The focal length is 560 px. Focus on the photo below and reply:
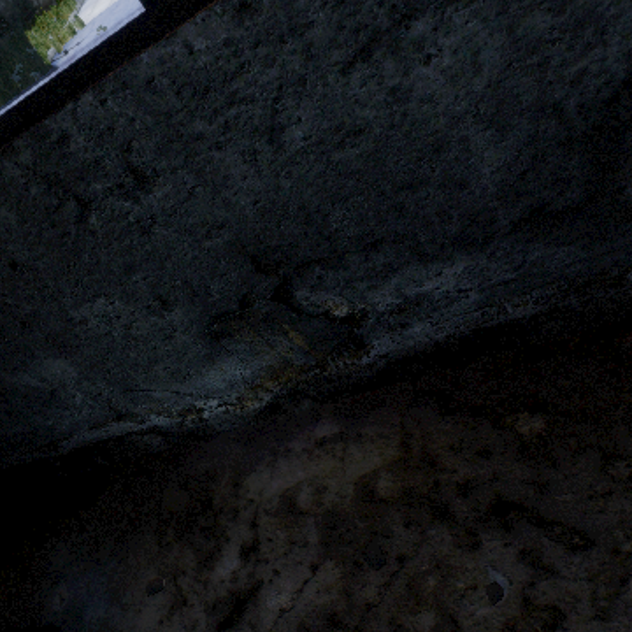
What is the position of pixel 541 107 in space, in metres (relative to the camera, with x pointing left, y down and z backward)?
(-0.94, -0.86, -2.67)

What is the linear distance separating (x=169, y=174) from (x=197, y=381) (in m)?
1.66

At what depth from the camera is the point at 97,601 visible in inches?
155

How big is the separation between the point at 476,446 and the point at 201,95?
2.48 metres

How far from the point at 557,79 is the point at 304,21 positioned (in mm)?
1067

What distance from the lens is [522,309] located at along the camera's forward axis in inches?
140

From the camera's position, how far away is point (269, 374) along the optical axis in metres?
3.94

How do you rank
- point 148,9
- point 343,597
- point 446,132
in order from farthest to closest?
point 343,597 > point 446,132 > point 148,9

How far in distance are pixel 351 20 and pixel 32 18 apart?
26.4 meters

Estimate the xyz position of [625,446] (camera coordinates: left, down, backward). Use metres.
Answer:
(-1.64, 0.72, -3.14)

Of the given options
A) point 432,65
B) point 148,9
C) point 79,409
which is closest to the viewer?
point 148,9

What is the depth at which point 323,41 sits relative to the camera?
2415 mm

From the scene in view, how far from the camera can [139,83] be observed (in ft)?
8.14

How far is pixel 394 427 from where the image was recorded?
383cm

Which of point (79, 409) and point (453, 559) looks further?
point (79, 409)

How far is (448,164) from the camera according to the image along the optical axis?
9.29 feet

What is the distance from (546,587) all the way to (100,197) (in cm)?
300

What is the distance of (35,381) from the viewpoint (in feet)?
12.9

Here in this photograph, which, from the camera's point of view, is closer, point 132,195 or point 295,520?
point 132,195

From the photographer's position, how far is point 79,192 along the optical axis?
283 cm

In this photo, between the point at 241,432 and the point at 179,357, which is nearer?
the point at 179,357

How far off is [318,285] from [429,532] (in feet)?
5.22

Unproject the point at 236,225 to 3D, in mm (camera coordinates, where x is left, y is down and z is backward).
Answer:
(434, -458, -3022)
